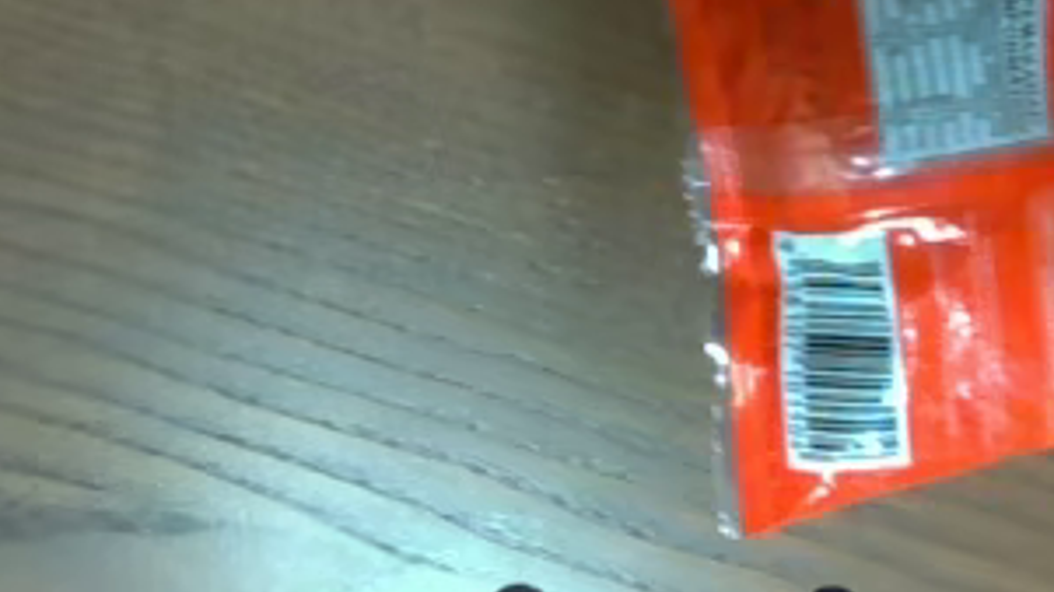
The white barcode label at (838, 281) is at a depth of 19 centimetres.
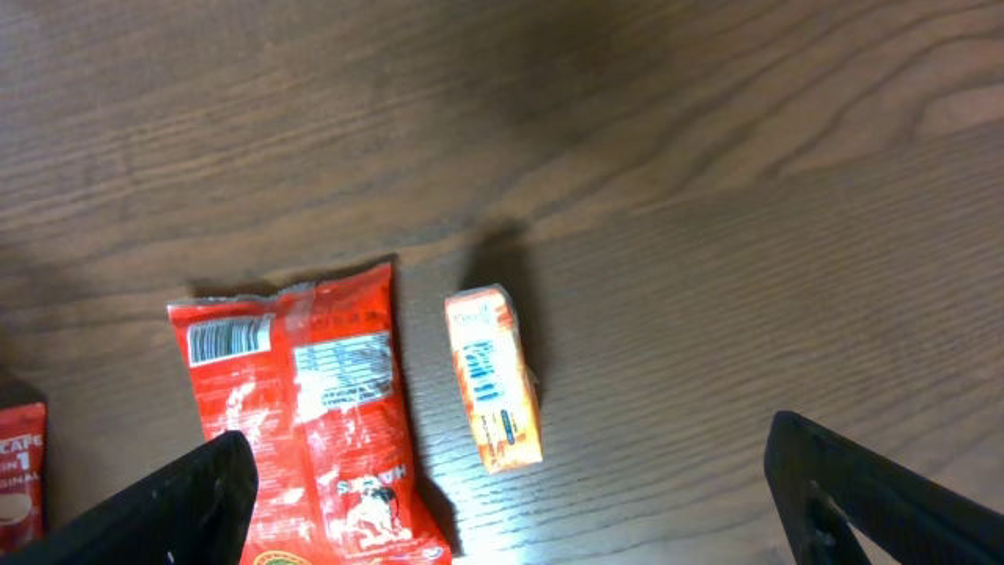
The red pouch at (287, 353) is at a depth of 23 centimetres.
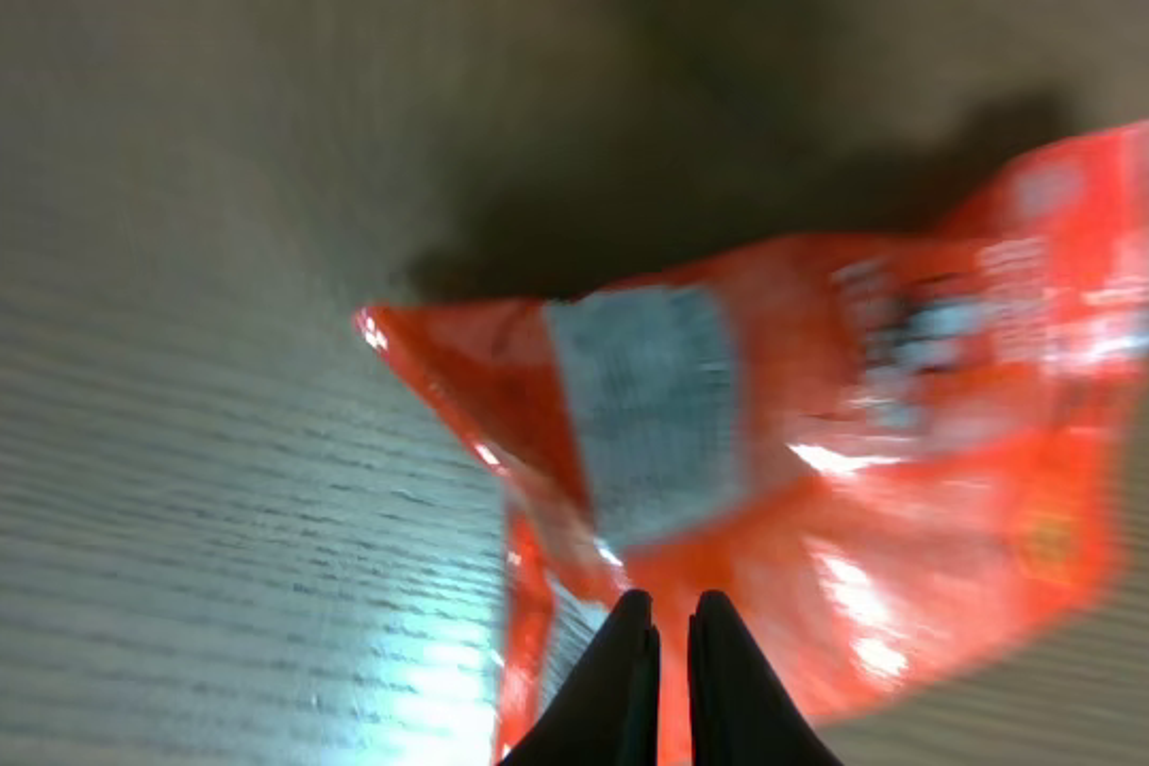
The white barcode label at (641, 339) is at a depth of 13 centimetres.
